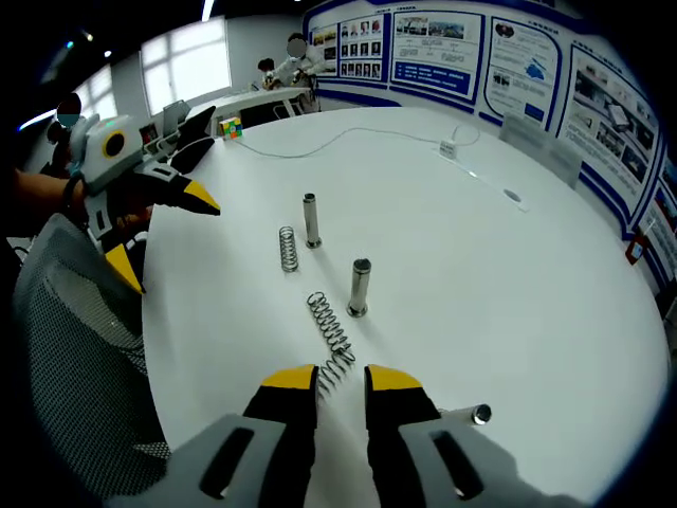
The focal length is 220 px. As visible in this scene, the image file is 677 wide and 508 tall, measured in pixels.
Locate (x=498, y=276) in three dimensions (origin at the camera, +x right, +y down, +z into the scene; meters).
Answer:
(0.172, 0.016, 0.202)

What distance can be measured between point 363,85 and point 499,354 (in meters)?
3.45

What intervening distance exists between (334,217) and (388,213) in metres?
0.07

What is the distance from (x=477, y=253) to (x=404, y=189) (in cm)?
14.1

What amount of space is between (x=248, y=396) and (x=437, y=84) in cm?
264.0

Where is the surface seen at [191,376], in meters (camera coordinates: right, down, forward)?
(-0.122, 0.092, 0.134)

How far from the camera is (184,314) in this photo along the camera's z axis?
0.17m

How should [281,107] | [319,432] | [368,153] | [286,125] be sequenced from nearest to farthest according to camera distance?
[319,432], [368,153], [286,125], [281,107]

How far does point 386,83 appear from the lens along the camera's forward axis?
2.11 metres

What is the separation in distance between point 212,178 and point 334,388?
1.317ft

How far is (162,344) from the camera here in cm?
14.7

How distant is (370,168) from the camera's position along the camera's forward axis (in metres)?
0.35

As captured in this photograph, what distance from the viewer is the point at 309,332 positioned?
167 millimetres

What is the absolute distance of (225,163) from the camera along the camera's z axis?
388mm

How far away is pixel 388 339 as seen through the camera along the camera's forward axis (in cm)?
16.3

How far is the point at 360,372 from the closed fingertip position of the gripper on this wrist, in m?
0.03

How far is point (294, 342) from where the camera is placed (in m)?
0.16

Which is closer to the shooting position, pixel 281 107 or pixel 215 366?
pixel 215 366

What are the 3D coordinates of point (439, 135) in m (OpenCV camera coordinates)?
(0.281, -0.367, 0.530)

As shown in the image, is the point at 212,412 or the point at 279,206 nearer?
the point at 212,412

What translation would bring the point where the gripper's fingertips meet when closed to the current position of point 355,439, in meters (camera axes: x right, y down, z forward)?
(0.005, 0.055, -0.012)

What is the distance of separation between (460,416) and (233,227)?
28.6 cm

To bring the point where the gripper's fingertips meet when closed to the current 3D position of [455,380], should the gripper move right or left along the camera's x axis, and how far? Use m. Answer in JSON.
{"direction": "right", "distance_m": 0.082}

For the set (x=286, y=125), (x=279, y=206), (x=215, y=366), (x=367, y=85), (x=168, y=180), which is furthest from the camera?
(x=367, y=85)

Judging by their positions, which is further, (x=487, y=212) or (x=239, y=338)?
(x=487, y=212)

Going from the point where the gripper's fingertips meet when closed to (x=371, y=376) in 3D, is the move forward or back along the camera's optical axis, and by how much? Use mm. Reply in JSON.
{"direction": "back", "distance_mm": 27}

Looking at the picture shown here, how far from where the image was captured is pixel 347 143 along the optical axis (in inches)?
16.96
